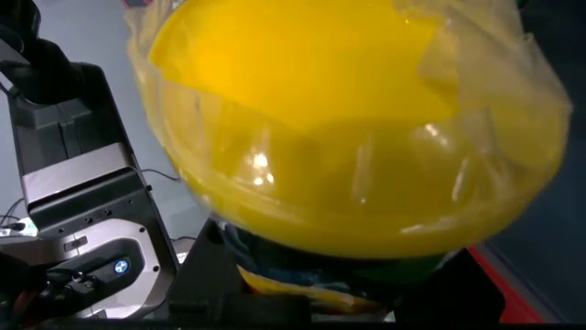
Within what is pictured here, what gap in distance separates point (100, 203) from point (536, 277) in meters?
0.511

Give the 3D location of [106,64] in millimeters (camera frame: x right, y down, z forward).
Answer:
(-953, -530, 1558)

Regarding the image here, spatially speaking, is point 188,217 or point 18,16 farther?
point 188,217

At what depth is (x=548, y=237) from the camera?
0.700ft

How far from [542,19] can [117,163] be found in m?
0.571

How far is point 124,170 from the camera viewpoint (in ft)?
1.505

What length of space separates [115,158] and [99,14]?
5.635 ft

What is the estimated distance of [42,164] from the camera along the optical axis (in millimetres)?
447

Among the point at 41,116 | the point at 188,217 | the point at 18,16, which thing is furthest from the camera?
the point at 188,217

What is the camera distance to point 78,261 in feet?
1.336

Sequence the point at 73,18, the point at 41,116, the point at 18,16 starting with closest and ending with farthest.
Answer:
the point at 18,16, the point at 41,116, the point at 73,18

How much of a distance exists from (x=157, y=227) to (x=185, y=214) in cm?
82.4

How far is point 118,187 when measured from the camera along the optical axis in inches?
17.92

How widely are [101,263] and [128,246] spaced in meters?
0.038

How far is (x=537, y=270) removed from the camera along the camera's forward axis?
20.4cm

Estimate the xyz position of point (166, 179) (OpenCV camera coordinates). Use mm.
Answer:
(-538, 53, 1302)

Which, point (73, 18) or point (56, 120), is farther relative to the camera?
point (73, 18)

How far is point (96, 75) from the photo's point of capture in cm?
54.0

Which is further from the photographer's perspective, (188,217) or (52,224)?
(188,217)

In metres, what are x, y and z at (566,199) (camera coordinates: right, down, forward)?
(0.207, 0.024, 0.227)

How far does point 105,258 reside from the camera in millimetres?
415

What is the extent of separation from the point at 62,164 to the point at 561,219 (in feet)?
1.917

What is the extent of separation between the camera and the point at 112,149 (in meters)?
0.473
